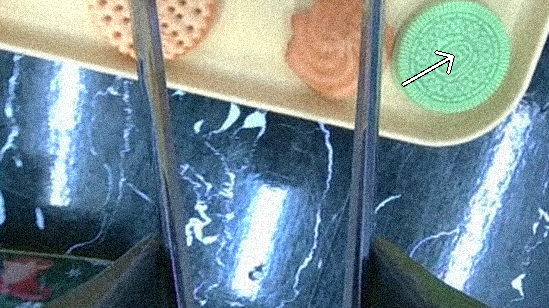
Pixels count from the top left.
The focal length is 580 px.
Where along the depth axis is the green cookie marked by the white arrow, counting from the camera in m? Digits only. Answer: 0.224
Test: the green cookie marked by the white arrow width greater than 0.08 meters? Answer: no
